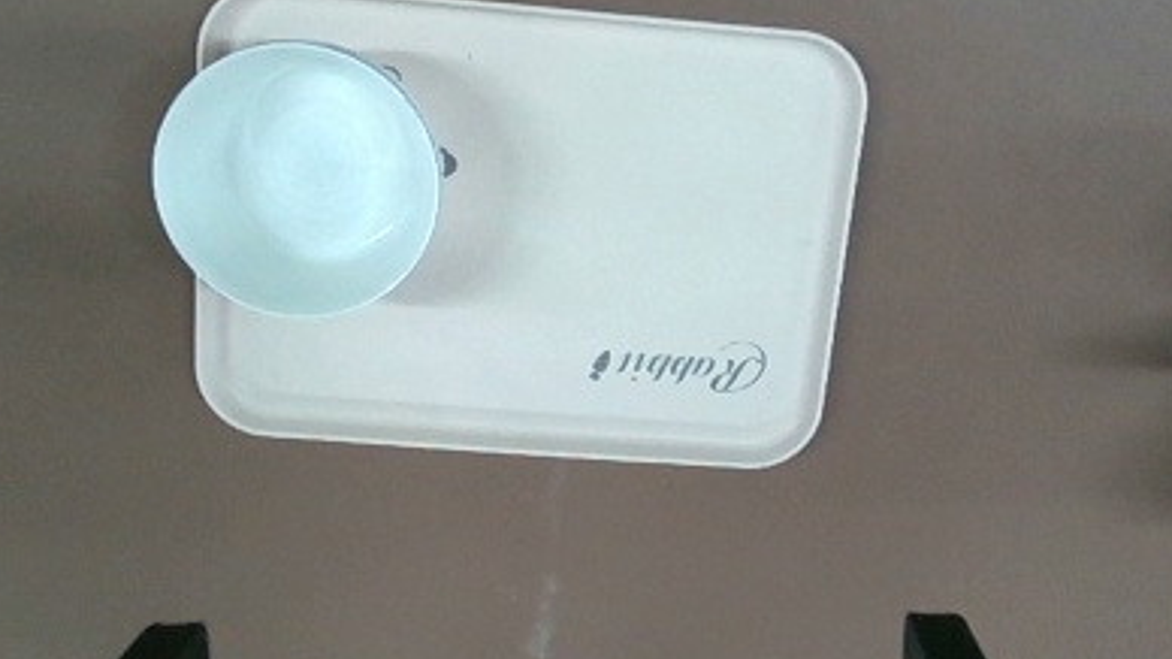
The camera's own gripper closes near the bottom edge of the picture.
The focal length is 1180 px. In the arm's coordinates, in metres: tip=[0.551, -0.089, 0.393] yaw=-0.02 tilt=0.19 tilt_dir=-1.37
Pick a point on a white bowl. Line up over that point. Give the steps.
White bowl: pixel (297, 161)
Where the gripper would land: (579, 103)
Error right in the image ≈ -0.128 m
Error up in the image ≈ -0.019 m
Image right, in the arm's axes = (cos(yaw), sin(yaw)) = (cos(-0.02), sin(-0.02)) = (1.000, -0.020)
Image up, in the arm's axes = (-sin(yaw), cos(yaw)) = (0.020, 1.000)
Move = error right · image right + error up · image up = -0.128 · (1.000, -0.020) + (-0.019) · (0.020, 1.000) = (-0.128, -0.016) m
New position = tip + move = (0.551, -0.089) + (-0.128, -0.016) = (0.423, -0.105) m
Length of the move = √((-0.128)² + (-0.016)²) = 0.129 m
Already lined up (within 0.02 m)? 0.129 ≥ 0.02, so no
